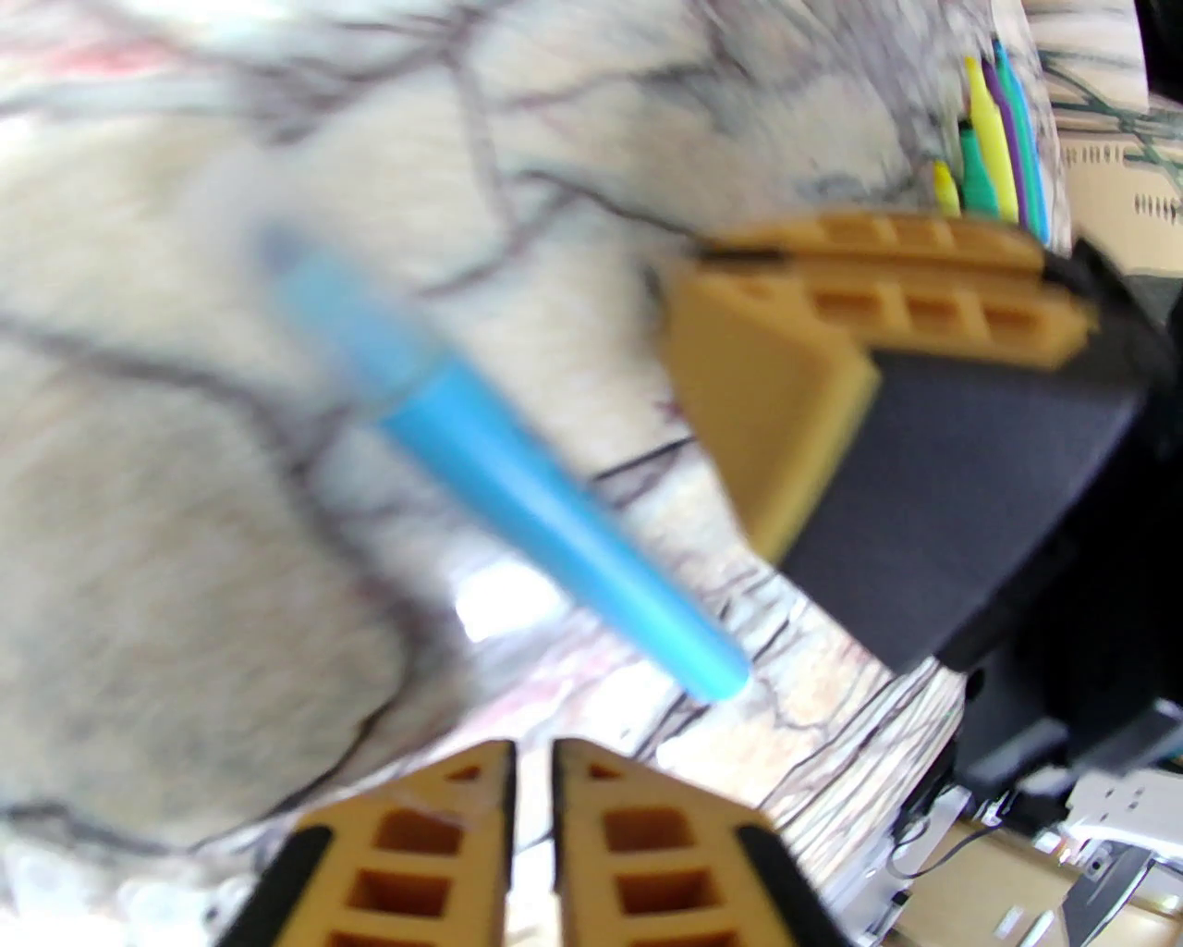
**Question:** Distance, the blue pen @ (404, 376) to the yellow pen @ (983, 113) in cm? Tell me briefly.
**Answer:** 25.6 centimetres

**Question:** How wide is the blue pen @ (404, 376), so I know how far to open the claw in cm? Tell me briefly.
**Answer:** About 1.2 centimetres.

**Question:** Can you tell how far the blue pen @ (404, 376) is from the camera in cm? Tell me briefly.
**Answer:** It's about 7.7 centimetres away.

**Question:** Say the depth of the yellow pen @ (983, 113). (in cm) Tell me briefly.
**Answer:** The camera is 16.7 centimetres from the yellow pen @ (983, 113).

